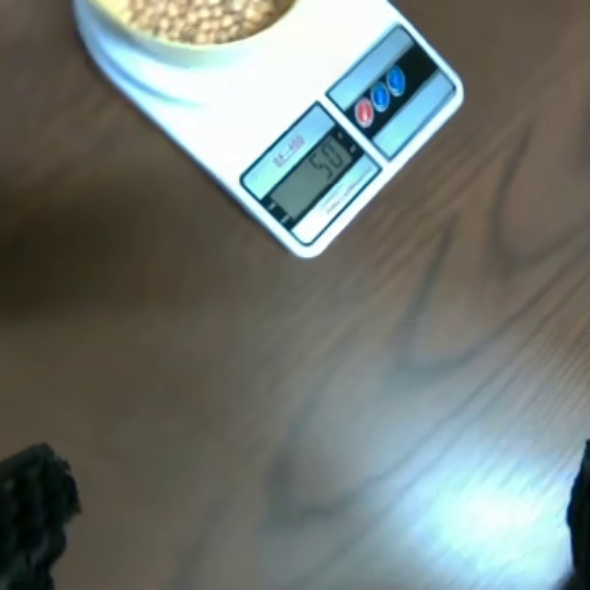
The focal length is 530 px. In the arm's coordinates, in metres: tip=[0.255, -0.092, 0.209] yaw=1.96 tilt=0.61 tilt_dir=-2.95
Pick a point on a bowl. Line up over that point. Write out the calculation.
Bowl: at (148, 41)
Going straight down, the gripper lands at: (271, 403)
Error right in the image ≈ -0.065 m
Error up in the image ≈ 0.169 m
Image right, in the arm's axes = (cos(yaw), sin(yaw)) = (cos(1.96), sin(1.96)) = (-0.379, 0.925)
Image up, in the arm's axes = (-sin(yaw), cos(yaw)) = (-0.925, -0.379)
Move = error right × image right + error up × image up = -0.065 × (-0.379, 0.925) + 0.169 × (-0.925, -0.379) = (-0.132, -0.124) m
Goal = tip + move = (0.255, -0.092) + (-0.132, -0.124) = (0.123, -0.216) m
Length of the move = √((-0.132)² + (-0.124)²) = 0.181 m
Lined up before moving (within 0.02 m)? 0.181 ≥ 0.02, so no
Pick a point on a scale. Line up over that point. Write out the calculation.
Scale: at (338, 140)
Going straight down, the gripper lands at: (271, 403)
Error right in the image ≈ 0.035 m
Error up in the image ≈ 0.153 m
Image right, in the arm's axes = (cos(yaw), sin(yaw)) = (cos(1.96), sin(1.96)) = (-0.379, 0.925)
Image up, in the arm's axes = (-sin(yaw), cos(yaw)) = (-0.925, -0.379)
Move = error right × image right + error up × image up = 0.035 × (-0.379, 0.925) + 0.153 × (-0.925, -0.379) = (-0.155, -0.026) m
Goal = tip + move = (0.255, -0.092) + (-0.155, -0.026) = (0.100, -0.118) m
Length of the move = √((-0.155)² + (-0.026)²) = 0.157 m
Lined up before moving (within 0.02 m)? 0.157 ≥ 0.02, so no
